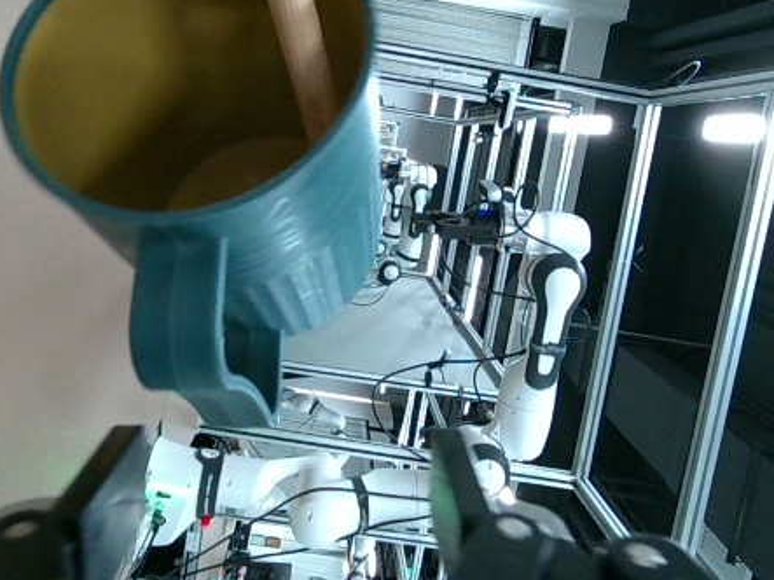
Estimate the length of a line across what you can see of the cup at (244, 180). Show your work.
Physical size: about 7.2 cm
Edge pixels: (37, 180), (378, 180)
Size in pixels = 378 - 37 = 341 px
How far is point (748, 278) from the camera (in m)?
1.657
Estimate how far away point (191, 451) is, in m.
1.376
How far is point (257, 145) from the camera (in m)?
0.193
